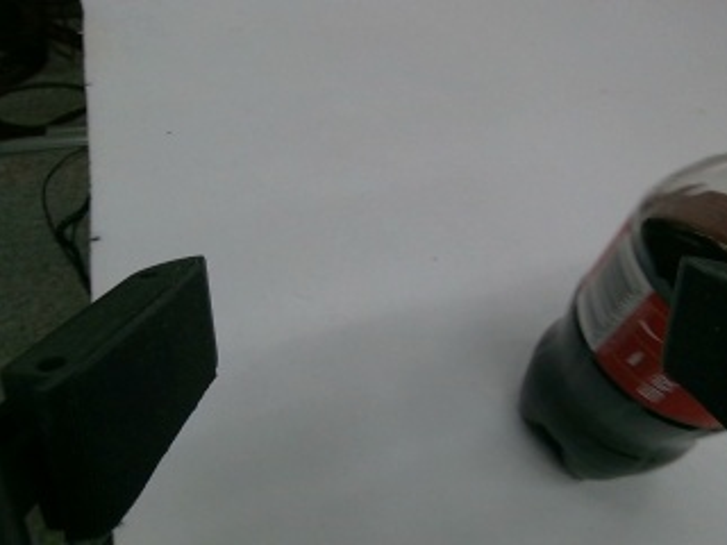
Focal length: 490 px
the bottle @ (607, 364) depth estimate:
6 in
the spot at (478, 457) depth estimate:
7 in
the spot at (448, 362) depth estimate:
8 in
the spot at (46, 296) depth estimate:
40 in
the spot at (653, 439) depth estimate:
6 in
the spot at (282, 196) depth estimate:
11 in
